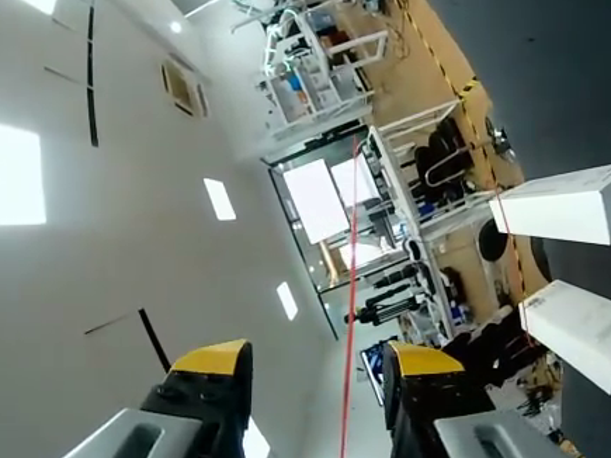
Q: Which is nearest the camera out of point column 177, row 49 and point column 118, row 337?
A: Point column 118, row 337 sits closer.
Q: quick q: point column 90, row 364 under 0.58 metres from the cam? Write 1 for yes and 0 for no.
A: 0
Q: how far is it point column 118, row 337 to point column 167, row 75
A: It's about 3.38 metres.
Q: depth of point column 167, row 75
A: The depth is 3.32 metres.
Q: Report the depth value at point column 198, row 131.
A: Roughly 3.87 metres.
Q: Point column 246, row 271 is how far from the camera?
A: The camera is 3.87 metres from point column 246, row 271.
Q: So how far away from us is point column 125, row 87 in this picture?
A: Point column 125, row 87 sits about 2.33 metres away.
Q: distance from point column 125, row 87 to point column 90, row 364?
A: It comes to 2.52 metres.
